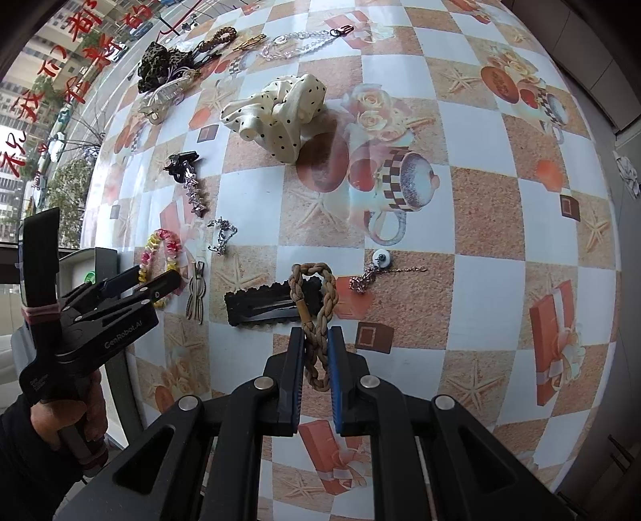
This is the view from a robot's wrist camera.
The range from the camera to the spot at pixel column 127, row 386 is 23 centimeters.
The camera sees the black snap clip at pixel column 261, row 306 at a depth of 18 centimeters.
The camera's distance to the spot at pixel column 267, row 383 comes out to 7 centimeters.
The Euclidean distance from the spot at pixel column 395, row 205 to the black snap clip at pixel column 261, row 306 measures 12 centimeters.
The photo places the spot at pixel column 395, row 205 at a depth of 16 centimeters.
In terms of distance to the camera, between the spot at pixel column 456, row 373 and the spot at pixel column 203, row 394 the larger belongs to the spot at pixel column 203, row 394.
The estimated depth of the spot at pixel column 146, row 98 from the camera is 22 centimeters.
